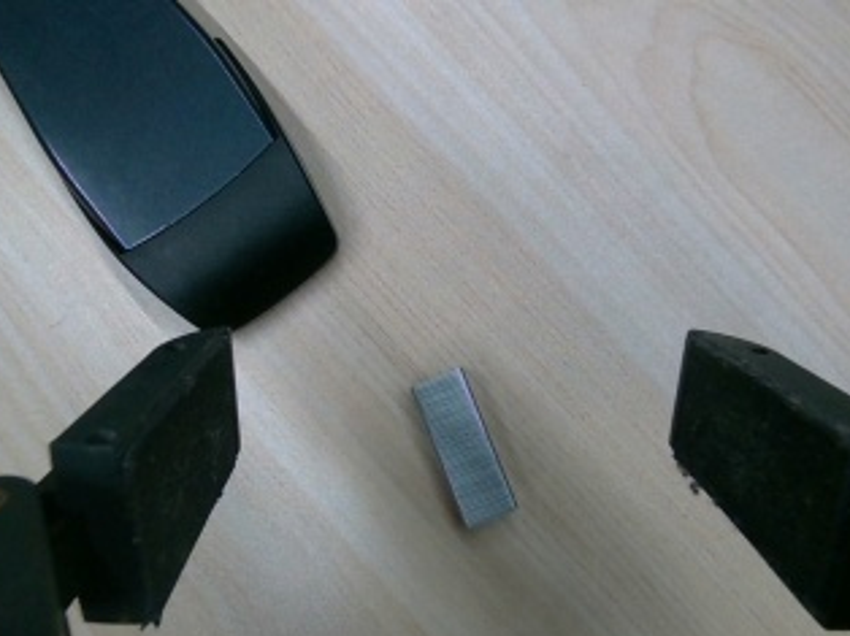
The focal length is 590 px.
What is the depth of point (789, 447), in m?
0.07
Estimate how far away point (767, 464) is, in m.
0.07
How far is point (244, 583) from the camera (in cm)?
14.1
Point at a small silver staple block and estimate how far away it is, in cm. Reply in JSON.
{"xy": [469, 458], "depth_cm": 13.5}
